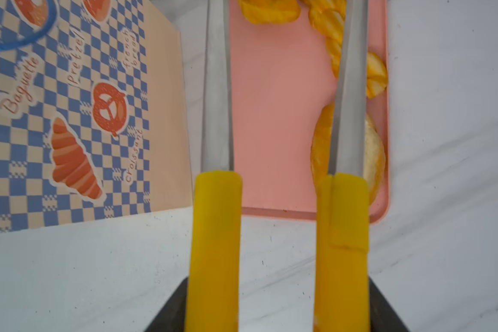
> Compared with the round bun, does the braided loaf have more room between it and the photo's bottom edge?
Yes.
> Could the gripper sweep through the whole left half of the photo and hit the part of the paper bag @ (55, 91)?
Yes.
> Answer false or true: in the wrist camera view, the gripper is to the right of the round bun.
False.
> Is a right pan the correct fix for the braided loaf being off-centre?
Yes.
